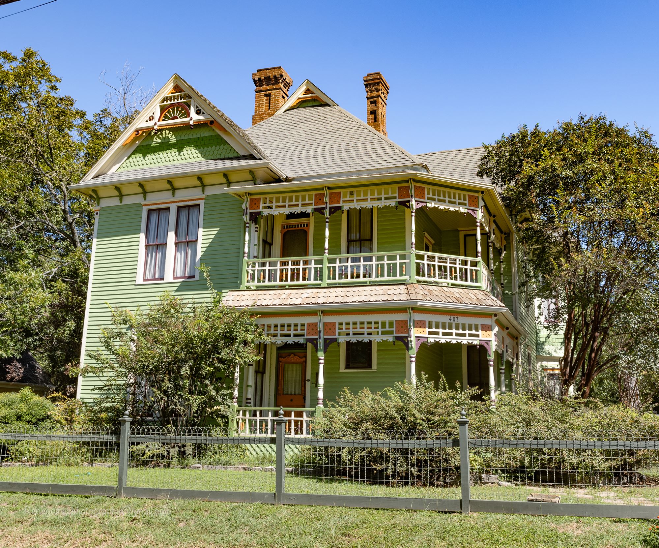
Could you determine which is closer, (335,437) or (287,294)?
(335,437)

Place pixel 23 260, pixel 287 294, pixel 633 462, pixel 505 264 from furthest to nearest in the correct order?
1. pixel 23 260
2. pixel 505 264
3. pixel 287 294
4. pixel 633 462

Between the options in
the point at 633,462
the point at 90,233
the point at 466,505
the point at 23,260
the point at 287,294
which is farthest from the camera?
the point at 90,233

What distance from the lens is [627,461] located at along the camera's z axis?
1039cm

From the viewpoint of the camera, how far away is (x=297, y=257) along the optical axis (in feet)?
55.3

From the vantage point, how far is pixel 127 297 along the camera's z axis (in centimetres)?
1825

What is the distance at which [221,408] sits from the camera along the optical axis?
49.3 ft

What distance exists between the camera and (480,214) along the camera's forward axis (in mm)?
16406

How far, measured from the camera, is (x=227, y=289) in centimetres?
1723

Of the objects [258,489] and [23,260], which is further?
[23,260]

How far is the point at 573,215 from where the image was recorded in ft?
56.5

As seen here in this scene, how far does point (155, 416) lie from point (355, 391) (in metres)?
5.14

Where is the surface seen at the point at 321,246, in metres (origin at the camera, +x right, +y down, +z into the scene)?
(-0.22, -0.78, 18.34)

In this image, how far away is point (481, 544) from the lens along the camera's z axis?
734cm

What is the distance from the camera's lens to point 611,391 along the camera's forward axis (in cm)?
2889

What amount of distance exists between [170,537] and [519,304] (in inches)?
593

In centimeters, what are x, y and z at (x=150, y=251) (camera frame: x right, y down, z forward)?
(-513, -64, 1852)

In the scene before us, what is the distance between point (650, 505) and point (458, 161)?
1551cm

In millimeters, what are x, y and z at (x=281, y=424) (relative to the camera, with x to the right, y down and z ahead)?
(-697, 2198, 9469)

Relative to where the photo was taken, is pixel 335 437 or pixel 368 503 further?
pixel 335 437

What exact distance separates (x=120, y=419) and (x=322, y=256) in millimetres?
8084

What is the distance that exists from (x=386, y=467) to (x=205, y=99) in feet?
39.8

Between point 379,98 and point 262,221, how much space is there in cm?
770
